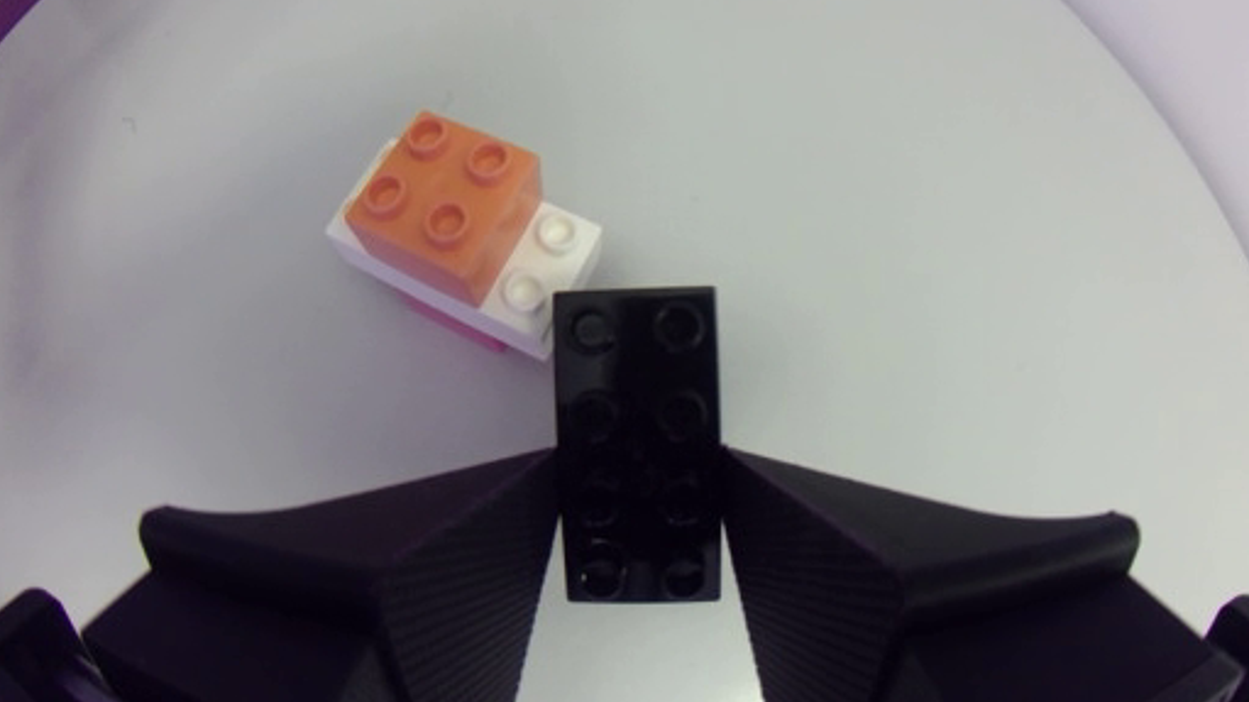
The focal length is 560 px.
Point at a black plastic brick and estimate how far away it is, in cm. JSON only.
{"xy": [641, 446], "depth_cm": 9.7}
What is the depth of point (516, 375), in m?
0.154
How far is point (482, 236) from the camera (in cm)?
10.4
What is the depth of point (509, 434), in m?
0.148
